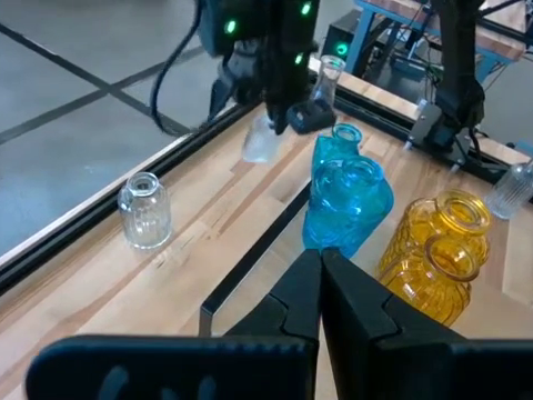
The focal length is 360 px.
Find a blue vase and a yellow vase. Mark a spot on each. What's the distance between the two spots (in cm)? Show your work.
Blue vase: pixel (350, 206), depth ≈ 28.6 cm
Yellow vase: pixel (429, 277), depth ≈ 22.6 cm
Offset across the image ≈ 6.0 cm
Depth offset = 28.6 - 22.6 = 6.0 cm
Straight-line distance = sqrt(offset across the image^2 + depth offset^2) = sqrt(6.0^2 + 6.0^2) = 8.5 cm
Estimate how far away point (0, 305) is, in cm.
38.8
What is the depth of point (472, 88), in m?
0.641
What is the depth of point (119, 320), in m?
0.405
